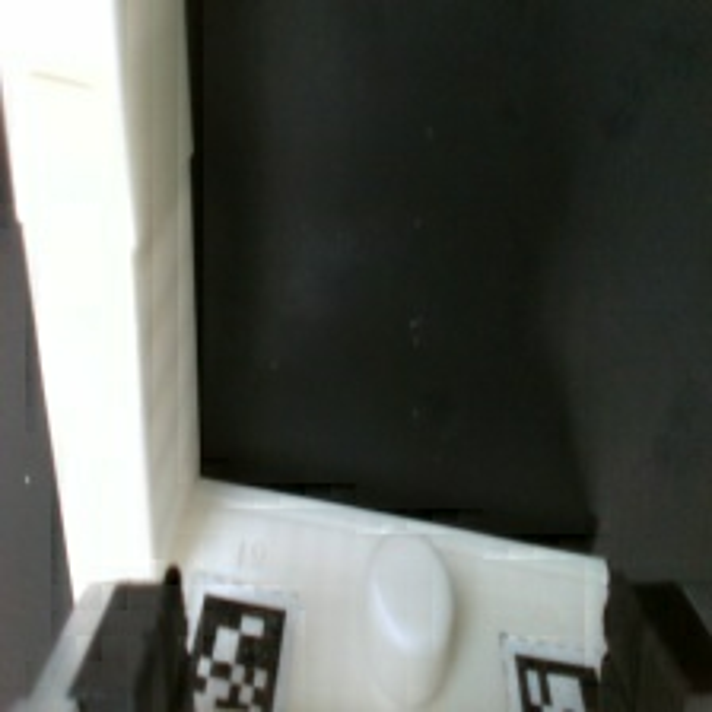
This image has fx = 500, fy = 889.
Tell me how far into the scene point (x=405, y=128) sits, measured from the camera.
=> Around 11.0 cm
How far apart are point (x=71, y=192) and point (x=201, y=141) in real space, point to point?
=> Around 2.9 cm
How far does the camera sit from point (x=71, y=192)?
=> Around 9.1 cm
Which is nearer in depth, point (x=274, y=100) or point (x=14, y=627)?
=> Point (x=274, y=100)
depth from camera for point (x=122, y=440)
=> Around 10.8 cm
How far does point (x=201, y=141) lie from the point of view of this shot?
=> Around 11.3 cm
How much distance separates the camera from point (x=192, y=195)?
=> Around 11.7 cm
